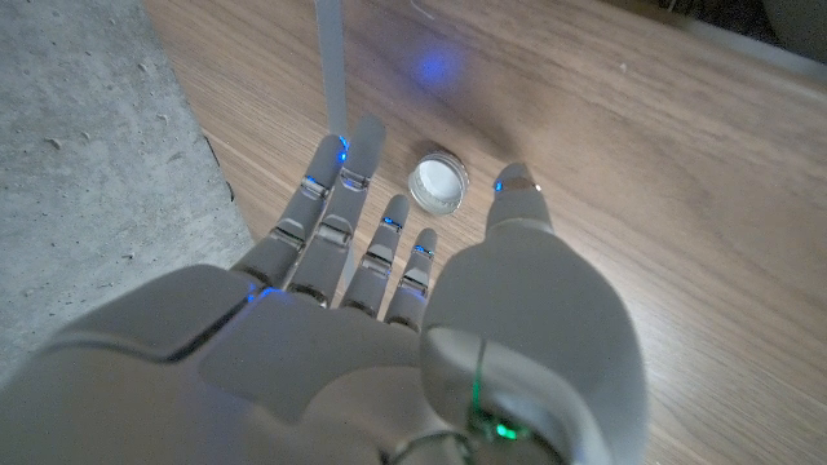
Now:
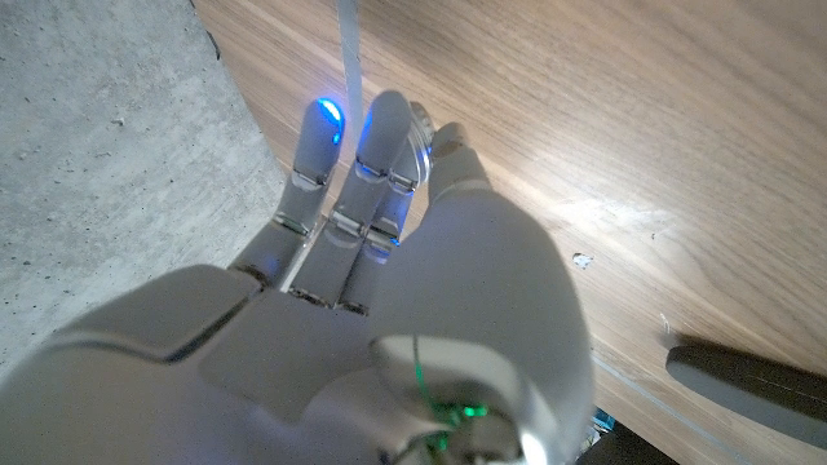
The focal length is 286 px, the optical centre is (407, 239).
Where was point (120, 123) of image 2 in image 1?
[130, 257]
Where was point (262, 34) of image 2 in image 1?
[273, 190]
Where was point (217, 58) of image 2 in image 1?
[231, 200]
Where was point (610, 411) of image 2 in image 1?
out of view
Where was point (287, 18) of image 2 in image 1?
[294, 184]
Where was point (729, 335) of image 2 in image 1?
out of view
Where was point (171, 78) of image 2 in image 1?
[187, 217]
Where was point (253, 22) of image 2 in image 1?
[267, 182]
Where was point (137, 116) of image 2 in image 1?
[148, 250]
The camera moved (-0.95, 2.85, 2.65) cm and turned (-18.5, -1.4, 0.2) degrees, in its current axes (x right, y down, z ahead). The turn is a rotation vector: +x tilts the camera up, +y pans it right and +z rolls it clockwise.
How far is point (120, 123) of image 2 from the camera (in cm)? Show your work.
In image 1: (130, 257)
Lens distortion: small, but non-square pixels can throw off triangulation
Depth ≈ 32.6 cm
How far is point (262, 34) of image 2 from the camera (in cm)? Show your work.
In image 1: (273, 190)
Lens distortion: small, but non-square pixels can throw off triangulation
Depth ≈ 28.6 cm
